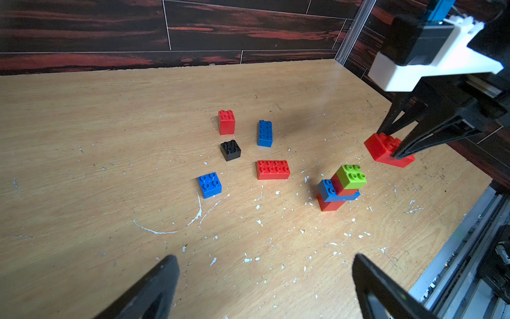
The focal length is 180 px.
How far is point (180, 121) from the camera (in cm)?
40.0
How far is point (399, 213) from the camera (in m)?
0.38
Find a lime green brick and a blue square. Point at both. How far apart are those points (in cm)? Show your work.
Lime green brick: pixel (349, 174), depth ~ 27.7 cm
Blue square: pixel (209, 183), depth ~ 30.4 cm
Offset across the image ~ 22.4 cm
Depth offset = 30.4 - 27.7 = 2.7 cm
Distance = sqrt(offset across the image**2 + depth offset**2) = sqrt(22.4**2 + 2.7**2) = 22.6 cm
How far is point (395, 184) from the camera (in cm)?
42.6
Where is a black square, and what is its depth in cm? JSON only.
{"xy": [231, 151], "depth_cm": 35.7}
